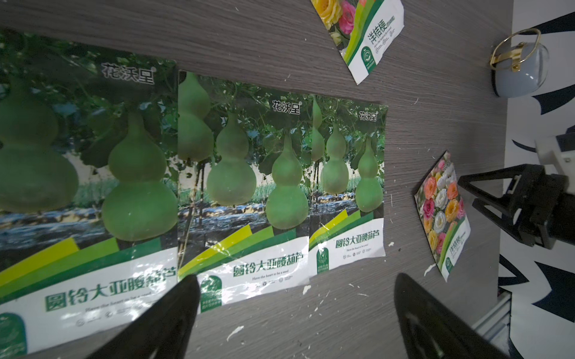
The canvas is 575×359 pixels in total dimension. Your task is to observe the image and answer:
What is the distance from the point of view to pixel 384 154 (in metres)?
0.252

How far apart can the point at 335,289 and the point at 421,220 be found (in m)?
0.171

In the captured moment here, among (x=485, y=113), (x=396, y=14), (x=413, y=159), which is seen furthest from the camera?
(x=485, y=113)

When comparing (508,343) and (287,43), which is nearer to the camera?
(287,43)

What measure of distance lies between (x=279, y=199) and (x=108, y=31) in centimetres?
16.1

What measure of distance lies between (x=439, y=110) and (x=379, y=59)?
0.145 m

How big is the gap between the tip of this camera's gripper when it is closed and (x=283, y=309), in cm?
12.6

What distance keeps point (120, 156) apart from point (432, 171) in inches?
14.44

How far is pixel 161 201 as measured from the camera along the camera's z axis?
14.2 centimetres

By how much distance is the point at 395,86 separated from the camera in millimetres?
257

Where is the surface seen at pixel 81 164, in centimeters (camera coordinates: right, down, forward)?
(-12.8, -0.5, 12.2)

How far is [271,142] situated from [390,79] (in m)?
0.179

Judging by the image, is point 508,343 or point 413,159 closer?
point 413,159

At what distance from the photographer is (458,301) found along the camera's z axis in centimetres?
36.6

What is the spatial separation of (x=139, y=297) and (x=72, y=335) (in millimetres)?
36

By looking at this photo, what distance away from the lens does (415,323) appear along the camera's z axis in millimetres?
80

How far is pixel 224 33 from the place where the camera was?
0.158 metres

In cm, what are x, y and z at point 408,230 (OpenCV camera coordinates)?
(16.5, 7.6, 28.6)

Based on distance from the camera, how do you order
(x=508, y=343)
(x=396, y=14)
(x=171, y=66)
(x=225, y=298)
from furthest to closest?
(x=508, y=343) → (x=396, y=14) → (x=225, y=298) → (x=171, y=66)

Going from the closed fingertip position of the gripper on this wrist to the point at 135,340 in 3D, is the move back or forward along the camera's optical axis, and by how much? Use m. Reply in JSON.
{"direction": "back", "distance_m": 0.035}

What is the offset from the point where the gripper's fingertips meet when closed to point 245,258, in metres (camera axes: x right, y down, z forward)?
(-0.041, 0.019, 0.078)

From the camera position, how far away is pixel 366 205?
24.2cm

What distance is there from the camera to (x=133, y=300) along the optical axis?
0.138 meters

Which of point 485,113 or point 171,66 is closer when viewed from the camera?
point 171,66

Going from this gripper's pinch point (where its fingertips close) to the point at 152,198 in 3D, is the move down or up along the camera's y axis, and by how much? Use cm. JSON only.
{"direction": "up", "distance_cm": 3.4}

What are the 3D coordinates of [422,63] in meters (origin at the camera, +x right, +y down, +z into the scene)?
(0.180, -0.143, 0.281)

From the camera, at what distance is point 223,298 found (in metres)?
0.167
